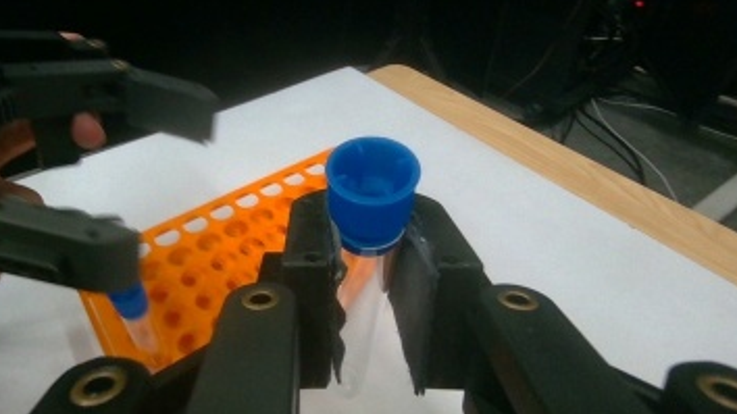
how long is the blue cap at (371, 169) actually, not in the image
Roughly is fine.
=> ~18mm.
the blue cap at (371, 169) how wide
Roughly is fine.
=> ~12mm.
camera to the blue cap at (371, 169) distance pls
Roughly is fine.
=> ~71mm.
